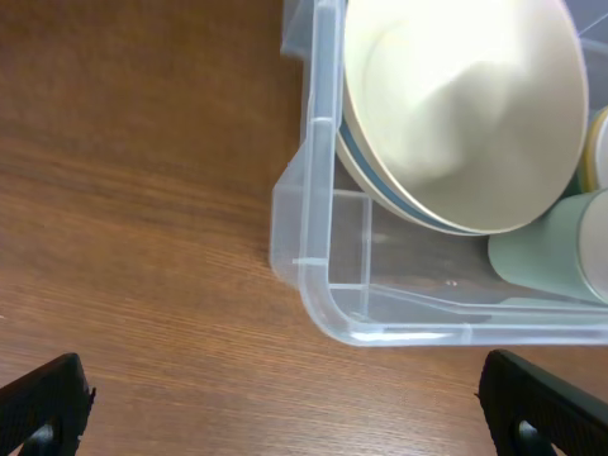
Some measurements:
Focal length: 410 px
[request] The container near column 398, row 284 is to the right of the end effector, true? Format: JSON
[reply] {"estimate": true}
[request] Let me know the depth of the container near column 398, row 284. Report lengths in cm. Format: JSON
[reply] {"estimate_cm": 31.6}
